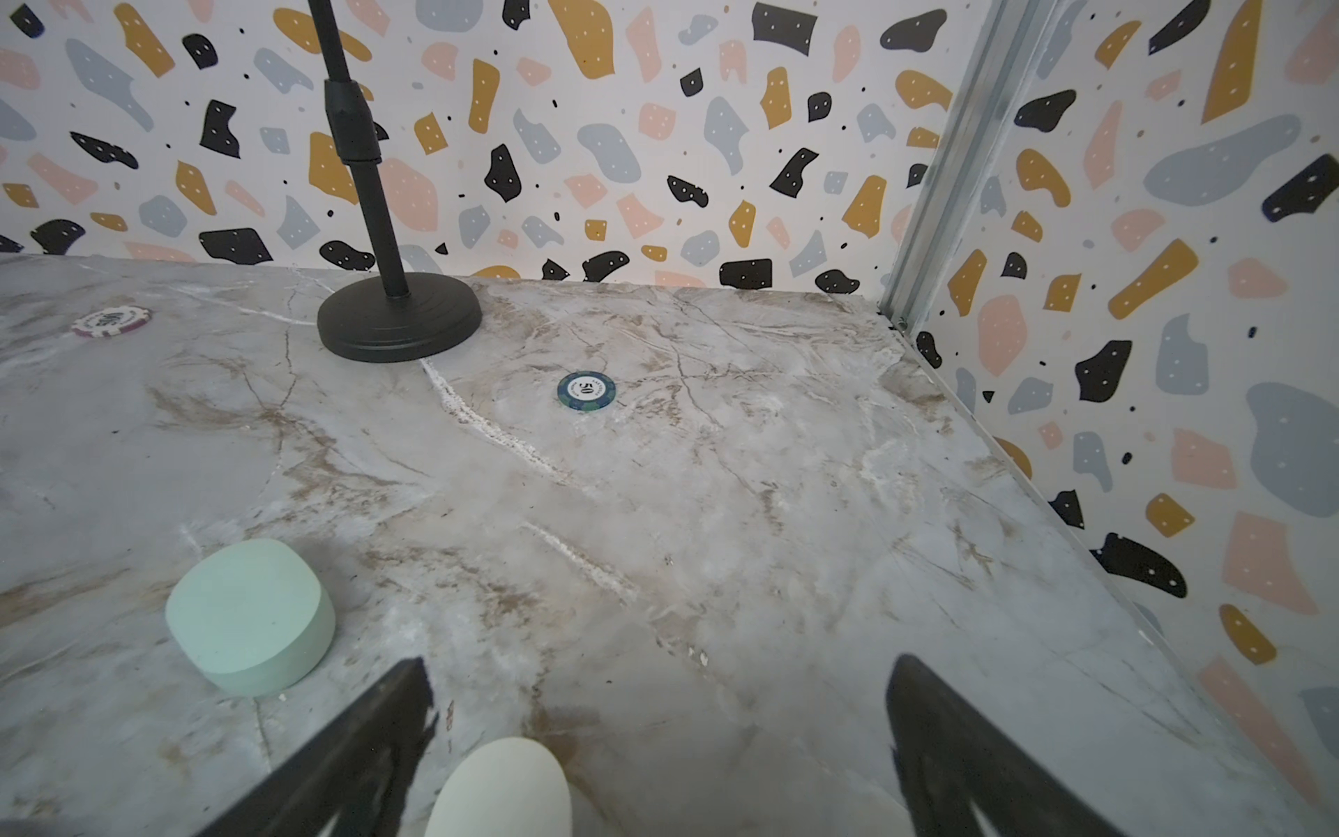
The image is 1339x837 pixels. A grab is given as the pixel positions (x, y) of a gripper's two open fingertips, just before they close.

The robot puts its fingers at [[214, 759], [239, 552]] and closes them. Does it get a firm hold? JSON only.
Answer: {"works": true}

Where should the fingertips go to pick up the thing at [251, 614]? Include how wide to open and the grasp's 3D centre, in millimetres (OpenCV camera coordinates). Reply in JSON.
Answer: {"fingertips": [[167, 699], [345, 569]], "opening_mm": 62, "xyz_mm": [-156, 79, 185]}

